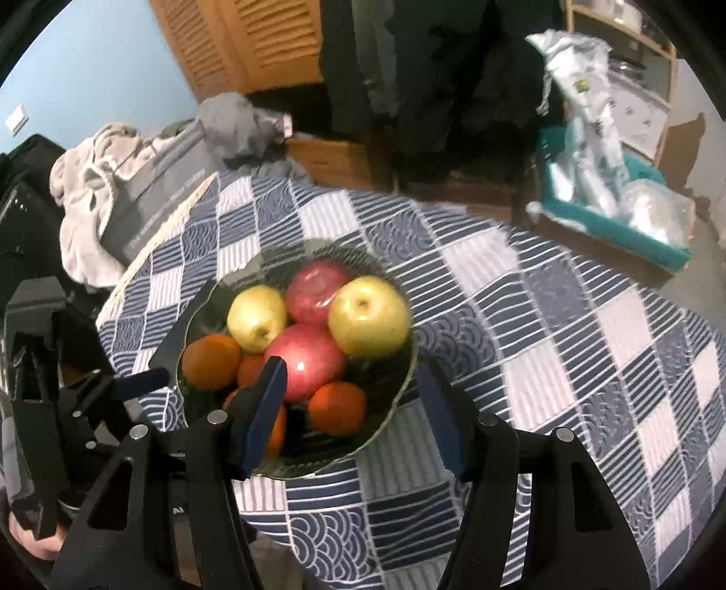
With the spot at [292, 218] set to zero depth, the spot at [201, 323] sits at -3.8 inches.
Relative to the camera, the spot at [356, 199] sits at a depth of 14.1 inches.
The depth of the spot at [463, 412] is 3.1 inches.
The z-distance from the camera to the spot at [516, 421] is 7.6 inches.
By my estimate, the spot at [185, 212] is 18.1 inches from the camera.
